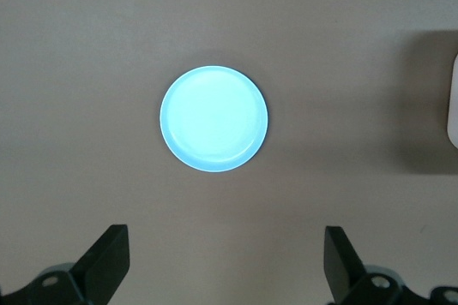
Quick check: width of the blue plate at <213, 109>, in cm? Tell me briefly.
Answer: Width-wise, the blue plate at <213, 109> comes in at 19 centimeters.
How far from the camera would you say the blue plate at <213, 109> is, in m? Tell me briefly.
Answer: The z-distance from the camera to the blue plate at <213, 109> is 0.59 meters.
